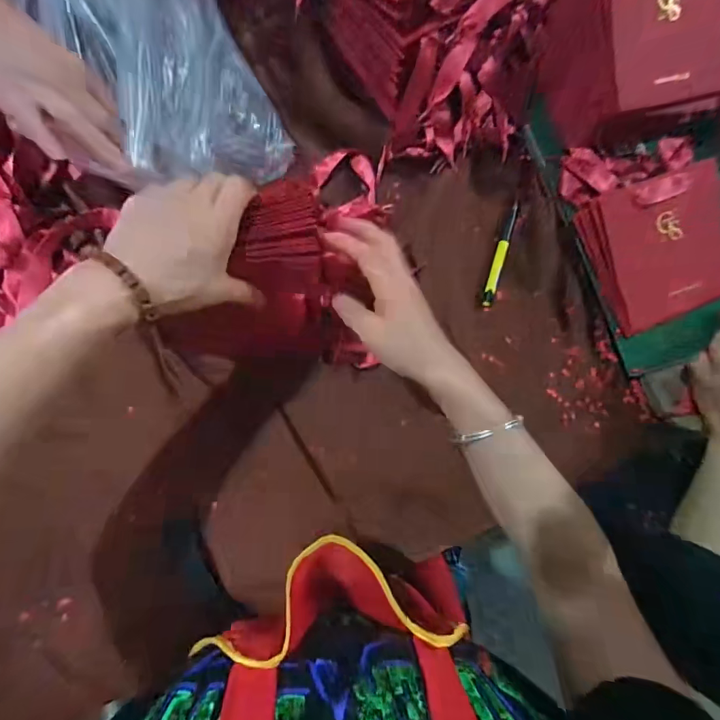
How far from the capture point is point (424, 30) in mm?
379

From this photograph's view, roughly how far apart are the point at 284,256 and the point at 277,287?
0.081ft

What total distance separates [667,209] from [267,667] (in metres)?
0.510

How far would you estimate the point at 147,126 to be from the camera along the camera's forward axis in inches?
13.81

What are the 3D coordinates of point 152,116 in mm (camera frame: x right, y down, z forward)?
(-178, -208, 352)

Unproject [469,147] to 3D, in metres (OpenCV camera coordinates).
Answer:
(0.119, -0.231, 0.447)

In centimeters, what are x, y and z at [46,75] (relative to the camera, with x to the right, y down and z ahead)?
(-24.6, -22.3, 32.3)

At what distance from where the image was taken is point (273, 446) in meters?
0.410

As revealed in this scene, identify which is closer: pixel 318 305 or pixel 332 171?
pixel 318 305

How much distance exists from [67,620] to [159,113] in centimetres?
45.8

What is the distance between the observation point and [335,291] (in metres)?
0.337

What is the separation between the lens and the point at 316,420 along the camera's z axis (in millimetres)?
415

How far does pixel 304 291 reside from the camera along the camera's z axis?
0.325 m

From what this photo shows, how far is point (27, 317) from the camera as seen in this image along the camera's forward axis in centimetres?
23.5

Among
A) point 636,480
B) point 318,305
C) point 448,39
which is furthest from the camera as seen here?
point 636,480

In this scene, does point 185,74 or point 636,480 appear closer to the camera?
point 185,74

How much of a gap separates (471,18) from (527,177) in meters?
0.160

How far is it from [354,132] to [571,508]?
48.5 centimetres

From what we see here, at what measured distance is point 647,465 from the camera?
1.392 feet

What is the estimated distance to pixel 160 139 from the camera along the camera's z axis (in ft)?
1.176

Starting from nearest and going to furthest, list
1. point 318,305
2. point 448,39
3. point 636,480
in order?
point 318,305 → point 448,39 → point 636,480

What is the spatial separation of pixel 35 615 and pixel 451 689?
373 millimetres
